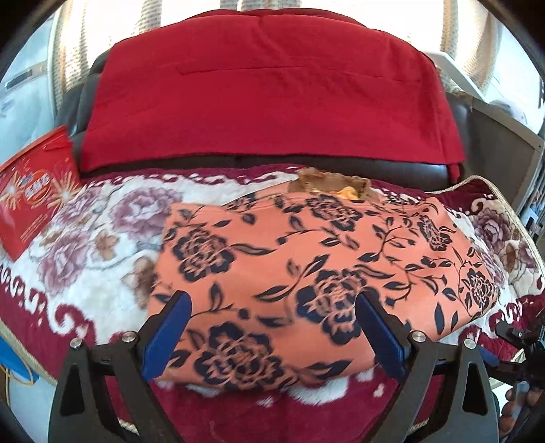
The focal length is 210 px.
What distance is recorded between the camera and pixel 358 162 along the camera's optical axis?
1.505ft

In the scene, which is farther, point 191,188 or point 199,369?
point 191,188

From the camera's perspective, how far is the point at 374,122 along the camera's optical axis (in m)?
0.44

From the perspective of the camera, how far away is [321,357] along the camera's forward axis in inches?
5.59

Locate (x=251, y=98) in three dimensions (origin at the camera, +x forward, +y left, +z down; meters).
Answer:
(0.431, 0.049, -0.327)

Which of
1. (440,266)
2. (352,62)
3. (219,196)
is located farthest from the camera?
(352,62)

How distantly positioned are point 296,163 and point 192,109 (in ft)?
0.97

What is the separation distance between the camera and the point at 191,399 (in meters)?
0.13

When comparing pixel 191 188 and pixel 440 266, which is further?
pixel 191 188

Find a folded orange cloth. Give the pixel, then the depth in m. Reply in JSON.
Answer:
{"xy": [306, 272], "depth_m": 0.195}

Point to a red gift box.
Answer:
(30, 190)

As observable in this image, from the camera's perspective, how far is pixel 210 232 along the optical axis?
251mm

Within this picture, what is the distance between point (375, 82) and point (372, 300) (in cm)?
59.6

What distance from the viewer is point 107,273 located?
20.4cm

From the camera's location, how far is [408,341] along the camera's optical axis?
62 mm

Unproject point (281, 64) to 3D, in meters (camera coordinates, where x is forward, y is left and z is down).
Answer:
(0.410, -0.026, -0.433)

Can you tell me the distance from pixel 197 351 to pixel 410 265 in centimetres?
24.3

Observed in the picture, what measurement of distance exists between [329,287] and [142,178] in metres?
0.41

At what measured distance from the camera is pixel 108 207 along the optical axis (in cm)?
28.6

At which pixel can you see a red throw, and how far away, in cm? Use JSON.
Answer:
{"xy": [266, 95], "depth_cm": 43.0}
